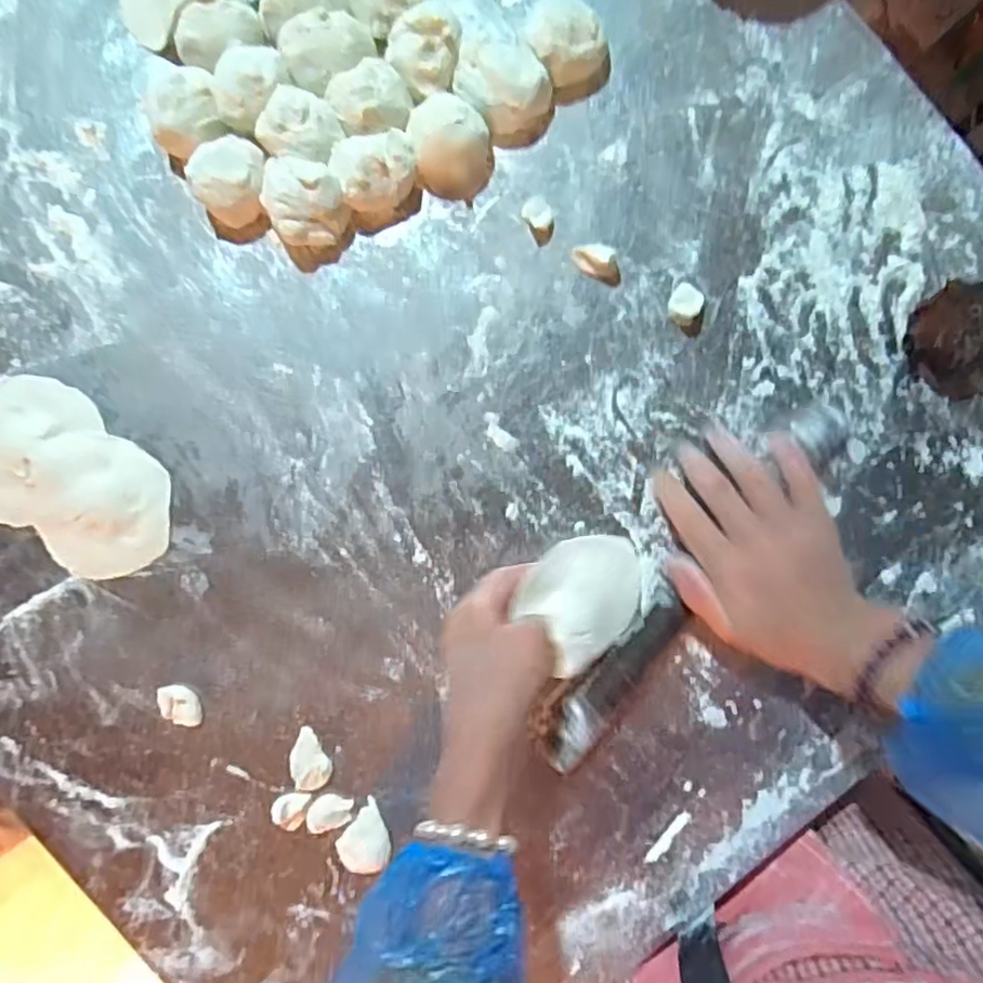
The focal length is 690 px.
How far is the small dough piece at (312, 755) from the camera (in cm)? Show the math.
Endpoints: (309, 726), (309, 792)
Real size ≈ 4.6 cm
Size in the image = 792 − 726 = 66 px
Distance = focal length × real size / size in the image = 690 × 4.6 / 66 = 48.1 cm
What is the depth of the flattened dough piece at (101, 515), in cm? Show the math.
Endpoints: (103, 433), (102, 581)
Real size ≈ 10.2 cm
Size in the image = √((103 − 102)² + (581 − 433)²) = 148 px
Distance = focal length × real size / size in the image = 690 × 10.2 / 148 = 47.6 cm
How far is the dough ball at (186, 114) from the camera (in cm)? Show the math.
Endpoints: (157, 71), (187, 161)
Real size ≈ 6.3 cm
Size in the image = √((187 − 157)² + (161 − 71)²) = 95 px
Distance = focal length × real size / size in the image = 690 × 6.3 / 95 = 45.8 cm
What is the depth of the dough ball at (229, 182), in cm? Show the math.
Endpoints: (232, 134), (232, 229)
Real size ≈ 6.3 cm
Size in the image = 229 − 134 = 95 px
Distance = focal length × real size / size in the image = 690 × 6.3 / 95 = 45.8 cm
